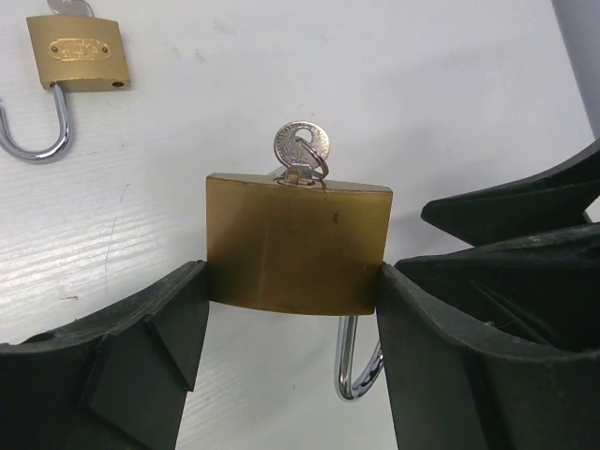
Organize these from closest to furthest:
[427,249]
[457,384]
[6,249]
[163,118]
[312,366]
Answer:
[457,384], [6,249], [163,118], [312,366], [427,249]

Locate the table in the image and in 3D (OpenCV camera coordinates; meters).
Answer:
(422, 94), at (0.112, -0.127, 0.346)

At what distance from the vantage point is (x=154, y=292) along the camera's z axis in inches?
4.14

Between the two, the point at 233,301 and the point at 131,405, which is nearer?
the point at 131,405

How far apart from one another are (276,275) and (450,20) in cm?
37.2

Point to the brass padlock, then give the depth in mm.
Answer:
(297, 244), 131 mm

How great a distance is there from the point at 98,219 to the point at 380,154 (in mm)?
220

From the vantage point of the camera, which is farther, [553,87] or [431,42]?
[553,87]

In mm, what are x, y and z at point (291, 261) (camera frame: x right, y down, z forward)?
(-5, 12, 133)

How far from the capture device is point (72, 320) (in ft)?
0.689

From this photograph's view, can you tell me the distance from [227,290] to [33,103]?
0.590ft

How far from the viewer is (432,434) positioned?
0.263 ft

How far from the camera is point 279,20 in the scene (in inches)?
11.44

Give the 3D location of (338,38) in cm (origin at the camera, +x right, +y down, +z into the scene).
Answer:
(3.0, -16.2, 31.2)

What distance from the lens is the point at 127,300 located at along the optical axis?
0.327 ft

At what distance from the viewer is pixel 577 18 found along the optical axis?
0.493 metres

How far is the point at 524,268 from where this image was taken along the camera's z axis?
143mm

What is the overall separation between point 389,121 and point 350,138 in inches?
1.86

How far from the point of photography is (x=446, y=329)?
80mm
